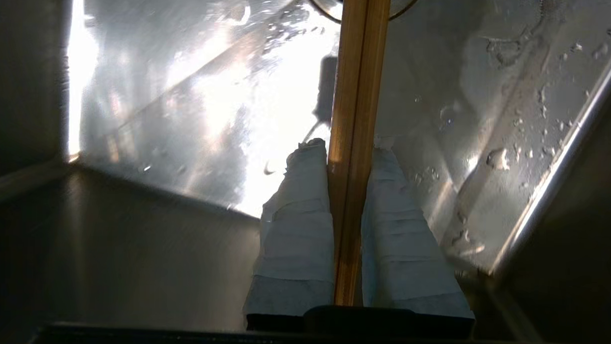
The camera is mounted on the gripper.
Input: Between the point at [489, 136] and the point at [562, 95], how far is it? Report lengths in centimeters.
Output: About 6.9 centimeters.
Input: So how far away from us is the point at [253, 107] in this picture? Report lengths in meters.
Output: Approximately 0.322 meters.
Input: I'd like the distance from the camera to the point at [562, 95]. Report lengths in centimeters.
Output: Approximately 28.6 centimeters.
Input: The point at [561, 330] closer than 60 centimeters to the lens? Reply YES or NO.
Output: YES
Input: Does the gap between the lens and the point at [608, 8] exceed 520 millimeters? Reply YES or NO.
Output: NO
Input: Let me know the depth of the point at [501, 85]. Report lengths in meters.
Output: About 0.297 meters.
